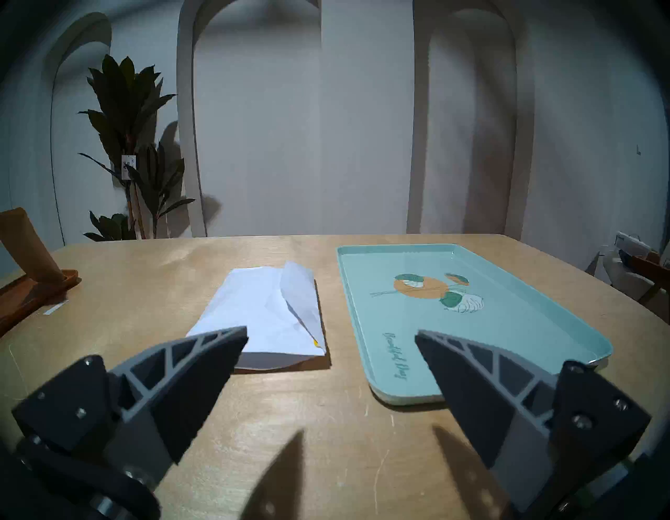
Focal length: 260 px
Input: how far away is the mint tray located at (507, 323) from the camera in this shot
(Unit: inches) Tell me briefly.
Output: The mint tray located at (507, 323) appears at a camera distance of 10.0 inches.
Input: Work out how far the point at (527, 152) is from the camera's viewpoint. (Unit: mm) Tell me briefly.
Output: The point at (527, 152) has a depth from the camera of 1444 millimetres.
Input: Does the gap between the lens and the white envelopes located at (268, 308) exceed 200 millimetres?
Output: yes
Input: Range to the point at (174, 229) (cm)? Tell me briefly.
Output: The distance between the lens and the point at (174, 229) is 146.9 centimetres.
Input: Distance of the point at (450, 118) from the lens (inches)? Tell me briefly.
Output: The distance between the lens and the point at (450, 118) is 59.5 inches.
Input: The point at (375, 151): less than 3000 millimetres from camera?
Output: yes
